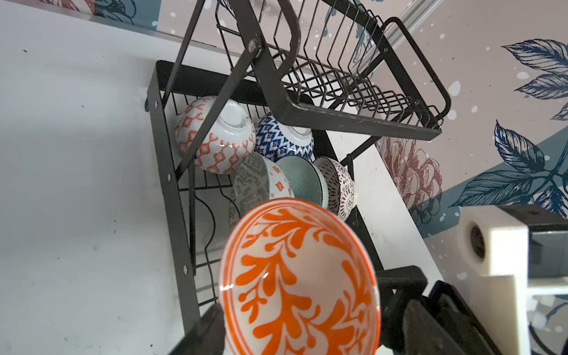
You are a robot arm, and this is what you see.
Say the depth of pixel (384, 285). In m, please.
approximately 0.197 m
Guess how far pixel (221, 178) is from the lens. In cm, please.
approximately 40.0 cm
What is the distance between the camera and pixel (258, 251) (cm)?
approximately 18.6 cm
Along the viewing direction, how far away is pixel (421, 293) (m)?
approximately 0.199 m
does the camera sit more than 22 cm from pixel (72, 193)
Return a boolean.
true
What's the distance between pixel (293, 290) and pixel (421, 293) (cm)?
approximately 10.3 cm
